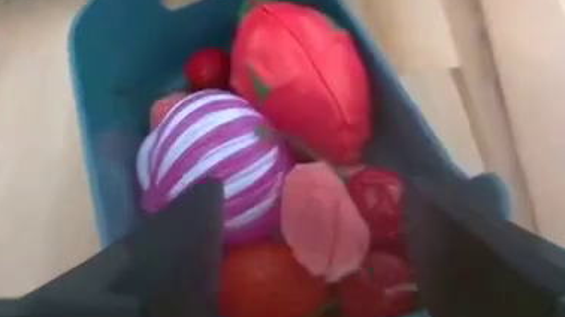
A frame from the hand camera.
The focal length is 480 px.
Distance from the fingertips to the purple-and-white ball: 50 mm.
